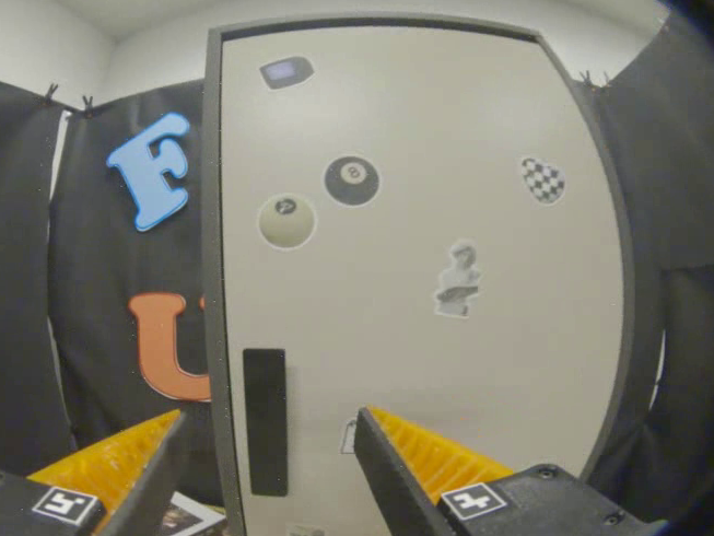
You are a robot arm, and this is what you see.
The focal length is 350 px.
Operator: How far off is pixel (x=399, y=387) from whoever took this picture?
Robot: From the lens, pixel (x=399, y=387) is about 8.7 inches away.
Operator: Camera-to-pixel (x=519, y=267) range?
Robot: Seen from the camera, pixel (x=519, y=267) lies at a depth of 9.0 inches.
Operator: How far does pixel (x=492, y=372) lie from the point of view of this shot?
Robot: Pixel (x=492, y=372) sits 8.8 inches from the camera.
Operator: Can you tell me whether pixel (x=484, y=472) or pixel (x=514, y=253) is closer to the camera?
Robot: Between pixel (x=514, y=253) and pixel (x=484, y=472), the nearer to the camera turns out to be pixel (x=484, y=472).
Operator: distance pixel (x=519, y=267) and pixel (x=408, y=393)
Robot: A straight line from pixel (x=519, y=267) to pixel (x=408, y=393) would be 4.8 inches long.
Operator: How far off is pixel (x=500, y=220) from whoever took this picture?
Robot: In this image, the depth of pixel (x=500, y=220) is roughly 9.1 inches.
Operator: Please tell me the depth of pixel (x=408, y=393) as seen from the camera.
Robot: The estimated depth of pixel (x=408, y=393) from the camera is 8.7 inches.
